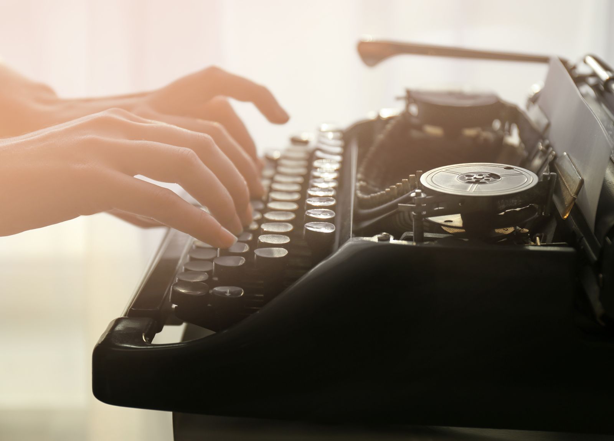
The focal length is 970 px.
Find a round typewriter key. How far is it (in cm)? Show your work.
Pixel: (188, 292)
Endpoints: (170, 295), (208, 289)
Apparent span = √((208 − 170)² + (295 − 289)²) = 38 px
Real span ≈ 1.4 cm
Depth = focal length × real span / apparent span = 970 × 1.4 / 38 = 35.7 cm
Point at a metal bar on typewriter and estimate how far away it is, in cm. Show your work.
Pixel: (398, 48)
Endpoints: (357, 48), (551, 57)
Apparent span = √((551 − 357)² + (57 − 48)²) = 194 px
Real span ≈ 10.6 cm
Depth = focal length × real span / apparent span = 970 × 10.6 / 194 = 53.0 cm
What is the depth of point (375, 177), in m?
0.47
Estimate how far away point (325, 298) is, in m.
0.33
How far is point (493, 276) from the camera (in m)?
0.32
